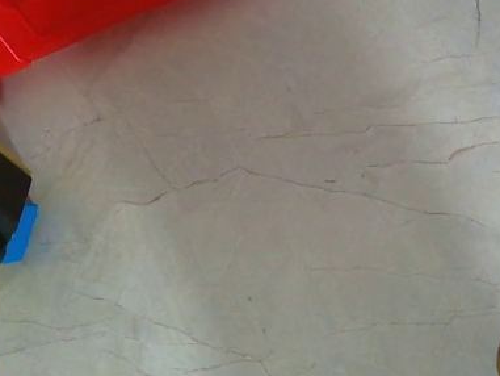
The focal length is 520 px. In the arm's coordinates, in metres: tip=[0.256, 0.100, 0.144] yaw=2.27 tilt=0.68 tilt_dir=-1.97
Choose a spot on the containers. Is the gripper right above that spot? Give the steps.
Containers: pixel (84, 3)
Going straight down, the gripper lands at: (351, 273)
Gap right in the picture ≈ -0.104 m
Gap up in the picture ≈ 0.117 m
Picture right, in the arm's axes = (cos(yaw), sin(yaw)) = (cos(2.27), sin(2.27)) = (-0.644, 0.765)
Picture up, in the arm's axes = (-sin(yaw), cos(yaw)) = (-0.765, -0.644)
Move = gap right × picture right + gap up × picture up = -0.104 × (-0.644, 0.765) + 0.117 × (-0.765, -0.644) = (-0.023, -0.155) m
New position = tip + move = (0.256, 0.100) + (-0.023, -0.155) = (0.233, -0.055) m
Length of the move = √((-0.023)² + (-0.155)²) = 0.157 m
Lined up (within 0.02 m)? 0.157 ≥ 0.02, so no
